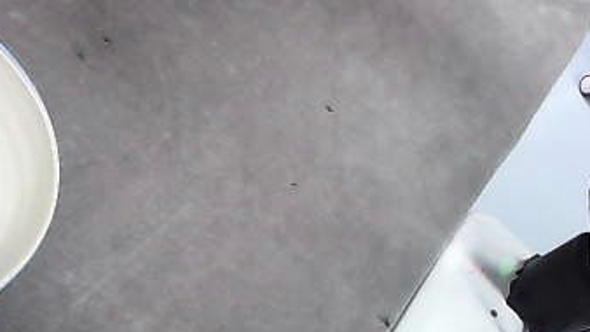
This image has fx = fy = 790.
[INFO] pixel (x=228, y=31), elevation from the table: 0.0 inches
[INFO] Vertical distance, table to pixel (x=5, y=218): 1.0 inches
